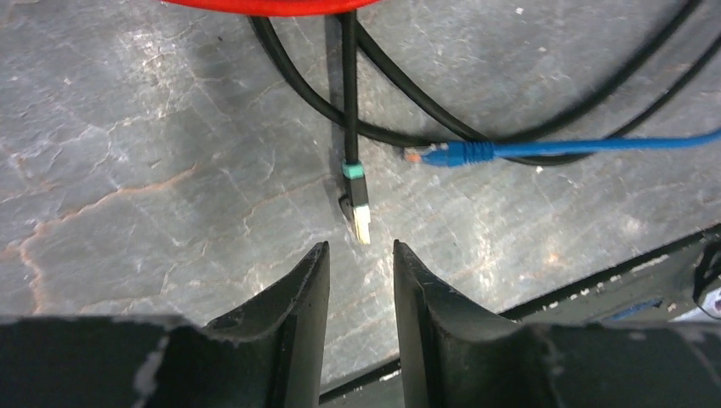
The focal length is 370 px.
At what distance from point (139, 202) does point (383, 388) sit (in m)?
0.225

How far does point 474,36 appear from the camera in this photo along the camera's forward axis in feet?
0.575

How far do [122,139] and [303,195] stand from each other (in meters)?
0.080

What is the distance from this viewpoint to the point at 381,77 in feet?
0.558

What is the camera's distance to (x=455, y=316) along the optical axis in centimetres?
7.7

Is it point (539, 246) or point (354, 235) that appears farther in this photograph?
point (539, 246)

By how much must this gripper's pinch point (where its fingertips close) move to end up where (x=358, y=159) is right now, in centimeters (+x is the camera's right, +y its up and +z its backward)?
(-0.2, 4.0, -2.6)

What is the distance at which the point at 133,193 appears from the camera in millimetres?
158

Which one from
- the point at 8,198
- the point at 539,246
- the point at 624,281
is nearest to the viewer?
the point at 8,198

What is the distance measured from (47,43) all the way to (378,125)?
5.10 inches

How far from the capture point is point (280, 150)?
0.171m

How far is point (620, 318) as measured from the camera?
1.188 feet

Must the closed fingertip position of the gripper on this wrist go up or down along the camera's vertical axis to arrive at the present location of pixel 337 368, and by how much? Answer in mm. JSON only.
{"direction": "down", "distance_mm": 98}

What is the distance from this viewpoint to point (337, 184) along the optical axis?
0.622ft

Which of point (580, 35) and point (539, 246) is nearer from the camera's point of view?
point (580, 35)

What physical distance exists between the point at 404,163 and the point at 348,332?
0.404 ft

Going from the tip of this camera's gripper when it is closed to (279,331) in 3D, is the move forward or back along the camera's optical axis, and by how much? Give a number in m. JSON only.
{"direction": "back", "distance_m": 0.084}

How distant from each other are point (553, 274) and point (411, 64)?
216mm

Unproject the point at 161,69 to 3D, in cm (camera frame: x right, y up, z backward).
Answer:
(-7.8, 5.2, -14.0)

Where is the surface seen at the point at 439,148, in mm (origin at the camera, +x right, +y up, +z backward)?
(37, 29, -186)

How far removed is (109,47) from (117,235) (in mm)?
81

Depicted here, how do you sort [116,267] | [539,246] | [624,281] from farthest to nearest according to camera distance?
1. [624,281]
2. [539,246]
3. [116,267]

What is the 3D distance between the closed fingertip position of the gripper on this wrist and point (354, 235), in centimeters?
5.7

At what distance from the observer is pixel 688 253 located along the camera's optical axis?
13.76 inches

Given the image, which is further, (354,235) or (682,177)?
(682,177)

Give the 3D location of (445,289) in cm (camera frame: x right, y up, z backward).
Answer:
(2.0, -2.2, -9.6)

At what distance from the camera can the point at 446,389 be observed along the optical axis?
57 mm
